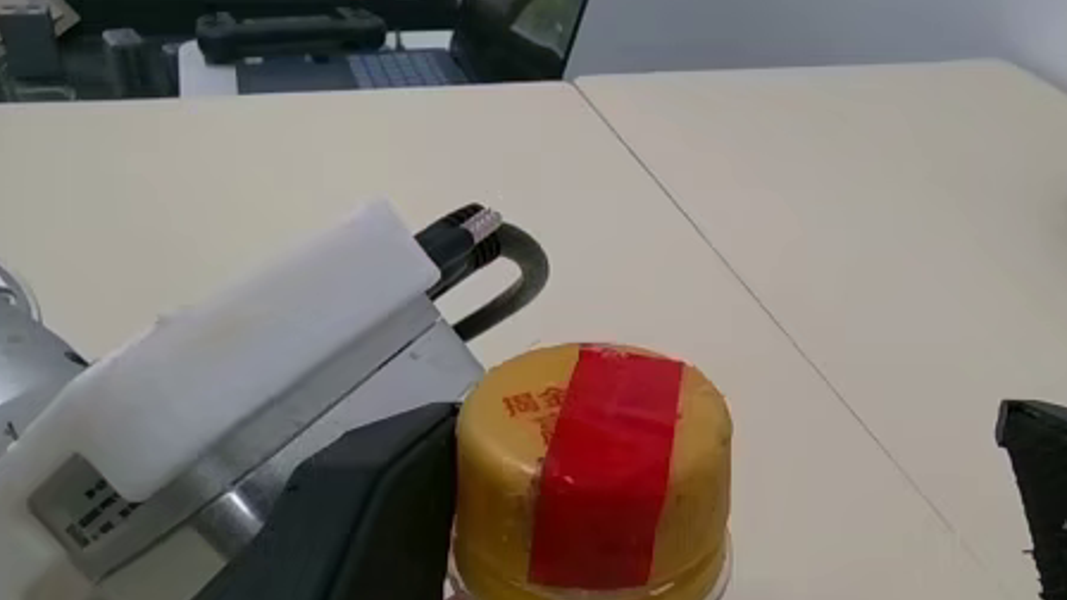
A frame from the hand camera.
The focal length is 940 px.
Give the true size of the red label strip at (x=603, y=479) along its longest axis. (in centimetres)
Roughly 2.6 centimetres
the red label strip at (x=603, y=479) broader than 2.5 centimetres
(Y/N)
N
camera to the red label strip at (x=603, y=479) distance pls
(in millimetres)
Roughly 88 millimetres
